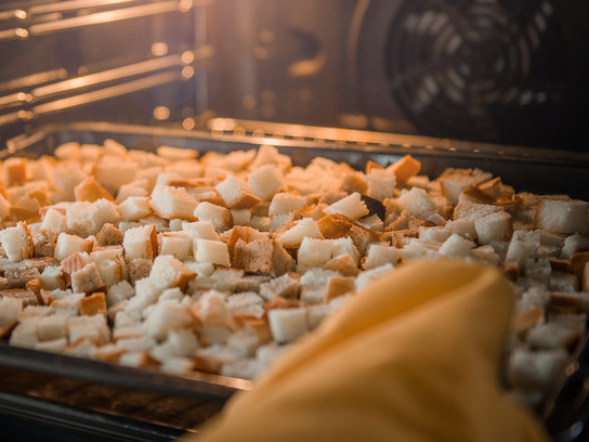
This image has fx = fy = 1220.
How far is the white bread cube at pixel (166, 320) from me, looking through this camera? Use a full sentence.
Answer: Measured from the camera, the white bread cube at pixel (166, 320) is 19.3in away.
